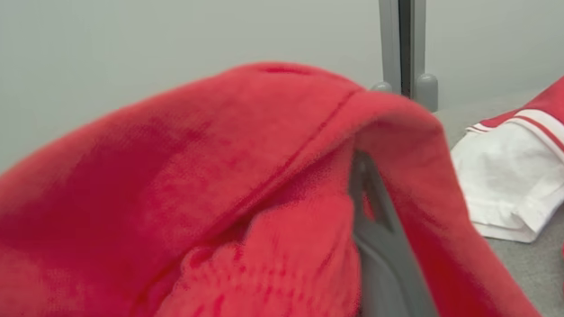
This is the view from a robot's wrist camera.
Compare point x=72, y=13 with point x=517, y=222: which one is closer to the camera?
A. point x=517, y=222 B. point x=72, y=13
A.

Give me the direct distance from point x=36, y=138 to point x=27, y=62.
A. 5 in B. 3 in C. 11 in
A.

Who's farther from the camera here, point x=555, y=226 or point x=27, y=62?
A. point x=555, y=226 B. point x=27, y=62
B.

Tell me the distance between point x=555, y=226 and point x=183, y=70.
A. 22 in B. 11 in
A.

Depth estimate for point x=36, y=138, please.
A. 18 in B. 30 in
B.

